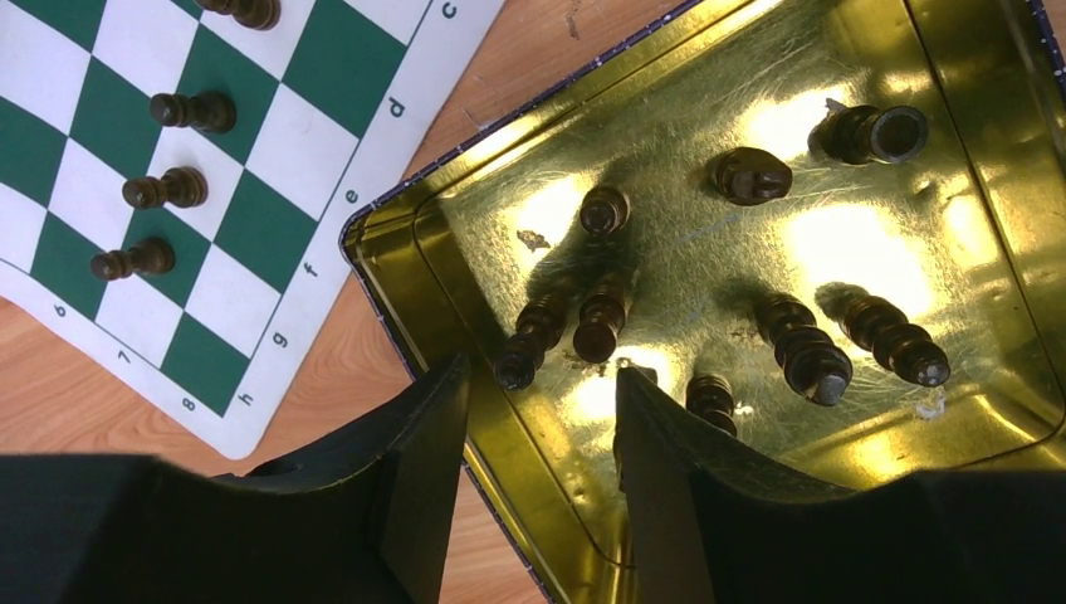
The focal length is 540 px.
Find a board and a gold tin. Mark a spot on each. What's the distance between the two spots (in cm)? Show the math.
Board: at (321, 144), depth: about 20.1 cm
Gold tin: at (704, 264), depth: about 18.5 cm
Difference in the image plane: about 14.5 cm
Depth difference = 20.1 - 18.5 = 1.6 cm
Distance = sqrt(difference in the image plane^2 + depth difference^2) = sqrt(14.5^2 + 1.6^2) = 14.6 cm
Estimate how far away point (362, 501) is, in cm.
6.4
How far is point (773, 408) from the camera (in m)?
0.195
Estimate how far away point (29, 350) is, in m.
0.264
